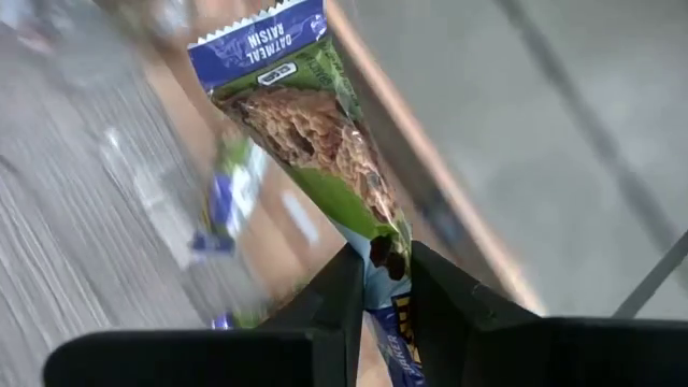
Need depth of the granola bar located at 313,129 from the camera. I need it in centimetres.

9.0 centimetres

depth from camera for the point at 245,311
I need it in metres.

0.220 metres

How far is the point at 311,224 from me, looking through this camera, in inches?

9.5 inches

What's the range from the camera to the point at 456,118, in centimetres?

29.1 centimetres

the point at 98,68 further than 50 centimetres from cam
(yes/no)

No

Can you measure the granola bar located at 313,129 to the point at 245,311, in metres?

0.168 metres

